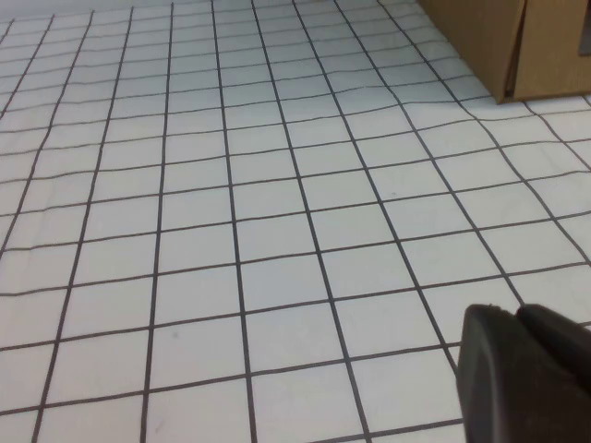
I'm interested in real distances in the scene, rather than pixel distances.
The direct distance between the point at 289,17 and the point at 458,288 works out to forty-four centimetres.
The point at 229,425 is at a depth of twenty-six centimetres.
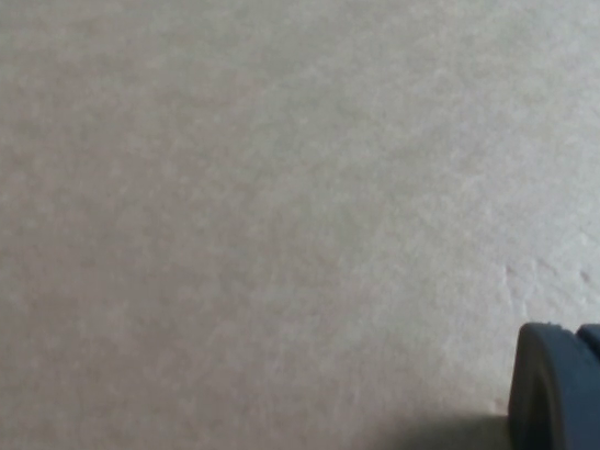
The direct distance between the point at 129,83 and the point at 285,332 works out to nine centimetres.
The point at 445,386 is at a depth of fifteen centimetres.
